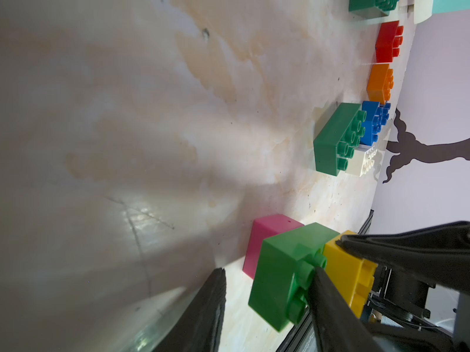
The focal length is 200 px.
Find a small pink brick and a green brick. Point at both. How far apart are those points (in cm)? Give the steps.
Small pink brick: at (272, 225), depth ≈ 11.2 cm
Green brick: at (291, 251), depth ≈ 8.8 cm
Gap in the image plane ≈ 0.9 cm
Depth gap = 11.2 - 8.8 = 2.4 cm
Distance = √(gap in the image plane² + depth gap²) = √(0.9² + 2.4²) = 2.6 cm
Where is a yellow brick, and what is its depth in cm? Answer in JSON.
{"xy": [350, 272], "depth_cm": 9.4}
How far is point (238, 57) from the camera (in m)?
0.08
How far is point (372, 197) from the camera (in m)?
0.61
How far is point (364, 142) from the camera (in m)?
0.27
